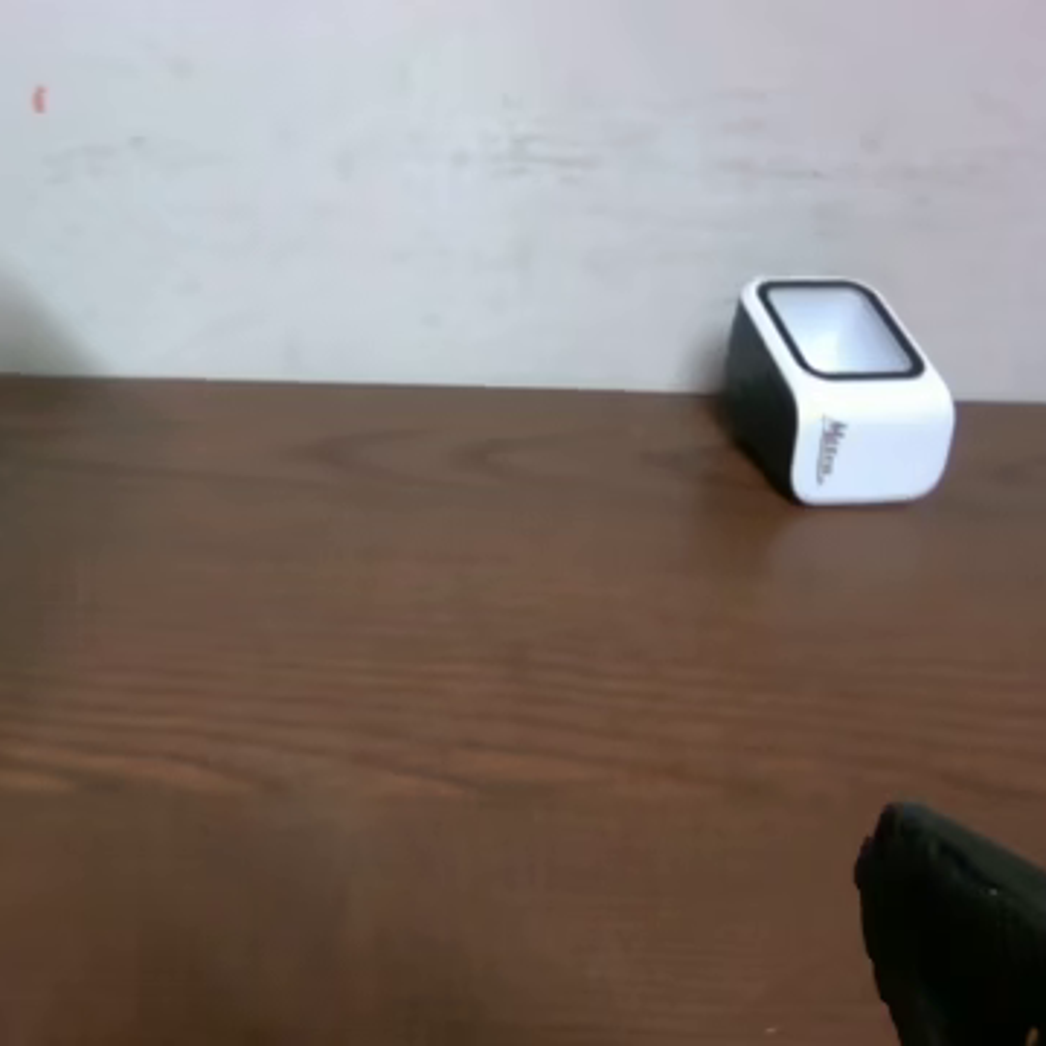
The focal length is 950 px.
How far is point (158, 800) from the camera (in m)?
0.317
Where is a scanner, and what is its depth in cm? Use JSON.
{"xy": [838, 390], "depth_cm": 46.6}
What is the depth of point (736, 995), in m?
0.264
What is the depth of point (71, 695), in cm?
35.8
